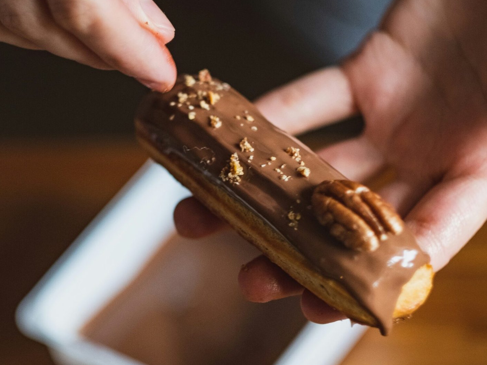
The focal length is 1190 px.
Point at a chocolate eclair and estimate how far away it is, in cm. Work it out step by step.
Pixel: (288, 199)
Opposite edges: (148, 95), (419, 304)
Size in the image = √((419 − 148)² + (304 − 95)²) = 342 px
Real size ≈ 11.6 cm
Depth = focal length × real size / size in the image = 1190 × 11.6 / 342 = 40.4 cm
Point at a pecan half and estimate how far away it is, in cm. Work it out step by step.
Pixel: (354, 213)
Opposite edges: (313, 191), (399, 233)
Size in the image = √((399 − 313)² + (233 − 191)²) = 96 px
Real size ≈ 3.1 cm
Depth = focal length × real size / size in the image = 1190 × 3.1 / 96 = 38.4 cm
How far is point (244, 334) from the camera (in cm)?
51.7
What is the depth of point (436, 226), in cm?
40.7
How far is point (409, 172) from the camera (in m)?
0.461
